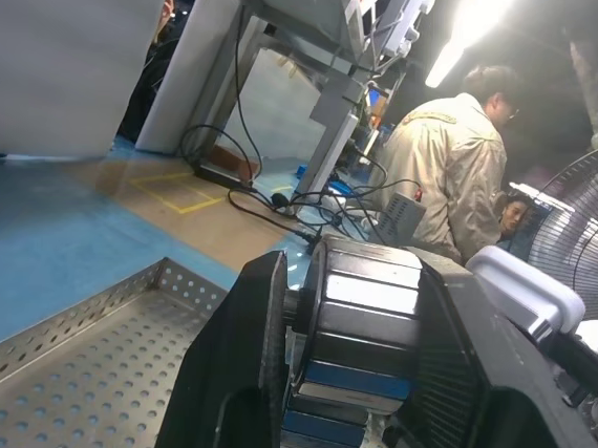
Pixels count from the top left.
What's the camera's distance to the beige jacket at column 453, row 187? 56.3 in.
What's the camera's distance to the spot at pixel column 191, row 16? 33.4 in.
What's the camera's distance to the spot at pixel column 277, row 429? 2.5 in.
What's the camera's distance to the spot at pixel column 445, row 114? 58.5 in.
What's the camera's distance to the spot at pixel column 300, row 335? 3.4 in.
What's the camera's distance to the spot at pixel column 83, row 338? 13.5 in.
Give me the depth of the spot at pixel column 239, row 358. Around 2.4 in.
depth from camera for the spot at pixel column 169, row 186 Maybe 32.0 in.
